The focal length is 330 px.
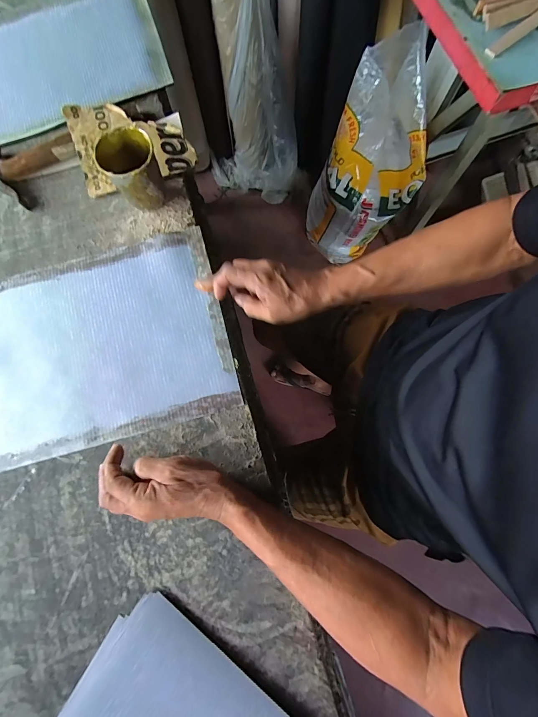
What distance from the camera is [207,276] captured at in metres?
0.437

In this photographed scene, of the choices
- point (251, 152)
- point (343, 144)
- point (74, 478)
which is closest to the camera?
point (74, 478)

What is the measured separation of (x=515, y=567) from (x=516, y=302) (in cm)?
20.2

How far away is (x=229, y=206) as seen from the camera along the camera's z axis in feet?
4.183

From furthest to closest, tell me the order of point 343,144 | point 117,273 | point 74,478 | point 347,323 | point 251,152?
1. point 251,152
2. point 343,144
3. point 347,323
4. point 117,273
5. point 74,478

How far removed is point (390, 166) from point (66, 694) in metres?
1.352

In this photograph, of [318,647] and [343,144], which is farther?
[343,144]

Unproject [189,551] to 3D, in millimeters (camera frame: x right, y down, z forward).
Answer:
(-90, 218, 369)

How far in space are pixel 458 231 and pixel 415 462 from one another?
0.837 ft

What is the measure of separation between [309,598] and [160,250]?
0.436m

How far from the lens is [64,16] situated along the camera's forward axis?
1.739ft

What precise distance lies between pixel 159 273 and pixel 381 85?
2.438 feet

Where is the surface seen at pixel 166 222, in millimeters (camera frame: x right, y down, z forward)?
(-143, -192, 459)

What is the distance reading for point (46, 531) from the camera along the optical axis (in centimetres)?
38.0

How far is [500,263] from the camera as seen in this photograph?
0.369 metres

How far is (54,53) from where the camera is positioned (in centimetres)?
52.2

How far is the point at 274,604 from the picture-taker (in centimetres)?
35.5

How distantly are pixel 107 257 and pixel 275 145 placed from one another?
101.2cm

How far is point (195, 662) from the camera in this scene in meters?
0.332

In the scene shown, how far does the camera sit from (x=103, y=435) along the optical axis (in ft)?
1.312

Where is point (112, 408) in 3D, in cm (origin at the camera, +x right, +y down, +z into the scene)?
(-19.4, 6.2, 40.5)

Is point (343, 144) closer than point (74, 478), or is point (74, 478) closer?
point (74, 478)

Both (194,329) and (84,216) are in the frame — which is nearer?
(194,329)
